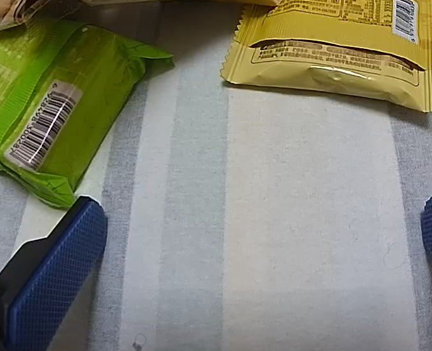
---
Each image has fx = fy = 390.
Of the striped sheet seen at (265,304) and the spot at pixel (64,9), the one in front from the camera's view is the striped sheet seen at (265,304).
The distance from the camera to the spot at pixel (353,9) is thirteen centimetres.
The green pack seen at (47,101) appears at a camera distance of eleven centimetres.
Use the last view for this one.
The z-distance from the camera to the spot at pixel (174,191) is twelve centimetres.
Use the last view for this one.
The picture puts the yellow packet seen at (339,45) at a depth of twelve centimetres.
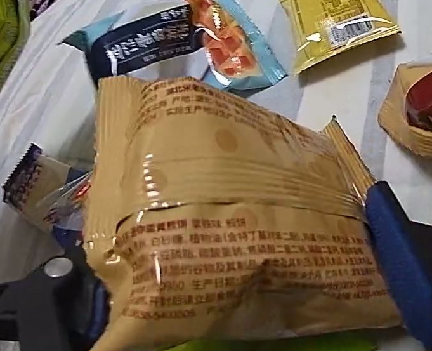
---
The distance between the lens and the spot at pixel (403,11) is sixteen centimetres.
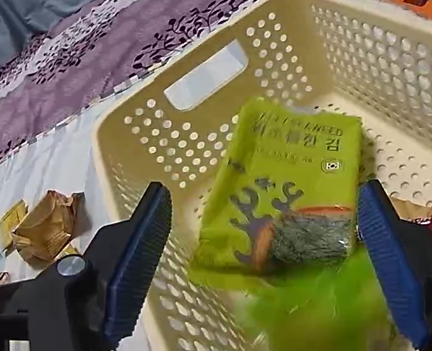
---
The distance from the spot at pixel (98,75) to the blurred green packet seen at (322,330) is eighty-four centimetres.
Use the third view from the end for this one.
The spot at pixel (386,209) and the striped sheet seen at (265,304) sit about five centimetres from each other.
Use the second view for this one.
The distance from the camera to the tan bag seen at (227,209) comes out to eight centimetres.
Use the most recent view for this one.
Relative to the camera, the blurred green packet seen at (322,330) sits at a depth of sixteen centimetres.
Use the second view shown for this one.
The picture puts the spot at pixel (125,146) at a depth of nine centimetres.
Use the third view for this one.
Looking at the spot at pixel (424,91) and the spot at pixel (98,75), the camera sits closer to the spot at pixel (424,91).
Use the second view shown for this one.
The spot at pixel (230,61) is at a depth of nineteen centimetres.
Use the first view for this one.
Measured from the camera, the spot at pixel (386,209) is eleven centimetres away.
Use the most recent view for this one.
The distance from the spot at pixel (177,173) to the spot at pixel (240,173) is eight centimetres.
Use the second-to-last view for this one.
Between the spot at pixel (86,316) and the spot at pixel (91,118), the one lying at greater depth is the spot at pixel (91,118).
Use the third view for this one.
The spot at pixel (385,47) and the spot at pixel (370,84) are five centimetres apart.
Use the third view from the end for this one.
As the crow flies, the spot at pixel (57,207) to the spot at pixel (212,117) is six centimetres.
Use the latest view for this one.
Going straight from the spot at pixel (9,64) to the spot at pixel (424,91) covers one hundred fifty-nine centimetres.
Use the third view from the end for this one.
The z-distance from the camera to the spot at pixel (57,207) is twelve centimetres.
